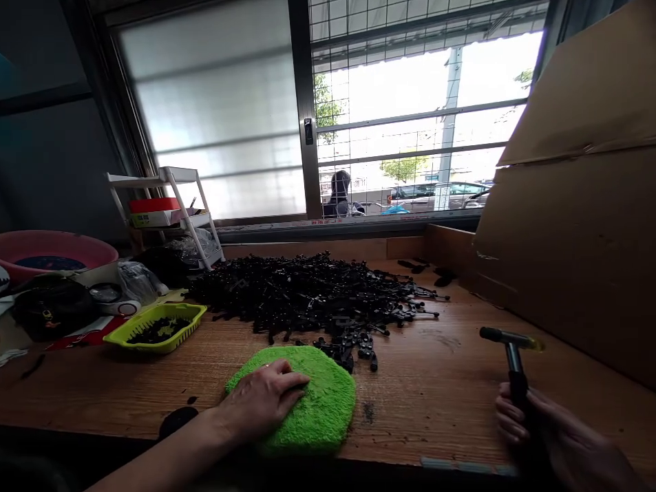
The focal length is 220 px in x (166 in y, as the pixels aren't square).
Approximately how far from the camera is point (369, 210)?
2.02 meters

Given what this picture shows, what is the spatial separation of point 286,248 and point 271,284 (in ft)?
1.27

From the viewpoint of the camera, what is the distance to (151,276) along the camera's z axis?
2.001ft

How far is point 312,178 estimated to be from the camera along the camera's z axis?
92.3cm

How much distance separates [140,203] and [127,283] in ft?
1.38

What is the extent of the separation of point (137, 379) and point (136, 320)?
189mm

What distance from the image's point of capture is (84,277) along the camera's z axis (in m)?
0.55

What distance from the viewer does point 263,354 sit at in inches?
15.46

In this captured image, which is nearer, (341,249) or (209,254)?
(209,254)

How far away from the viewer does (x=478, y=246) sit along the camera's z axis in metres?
0.74

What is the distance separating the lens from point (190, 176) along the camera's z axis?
76.1 cm

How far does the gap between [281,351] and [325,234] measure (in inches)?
25.46

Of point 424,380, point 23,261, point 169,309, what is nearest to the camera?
point 424,380

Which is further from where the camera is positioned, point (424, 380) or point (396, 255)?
point (396, 255)

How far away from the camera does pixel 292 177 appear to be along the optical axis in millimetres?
998

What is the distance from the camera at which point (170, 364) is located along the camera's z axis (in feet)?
1.23

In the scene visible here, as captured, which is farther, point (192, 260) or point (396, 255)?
point (396, 255)

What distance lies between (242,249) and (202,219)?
0.25m

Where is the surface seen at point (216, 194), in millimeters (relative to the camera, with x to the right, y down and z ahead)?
(-542, -340, 965)

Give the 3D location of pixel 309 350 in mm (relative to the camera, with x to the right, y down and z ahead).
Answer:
(-36, 262, 409)

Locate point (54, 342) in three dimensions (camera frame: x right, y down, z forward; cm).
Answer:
(-70.3, 34.0, 40.2)

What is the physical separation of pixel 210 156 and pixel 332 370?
1110mm

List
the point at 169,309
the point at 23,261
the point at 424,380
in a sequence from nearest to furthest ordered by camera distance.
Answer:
the point at 424,380 < the point at 169,309 < the point at 23,261
